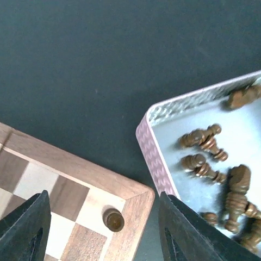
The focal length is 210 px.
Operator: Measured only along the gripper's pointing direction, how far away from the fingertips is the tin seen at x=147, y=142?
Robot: 101 millimeters
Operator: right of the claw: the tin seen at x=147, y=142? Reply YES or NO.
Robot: YES
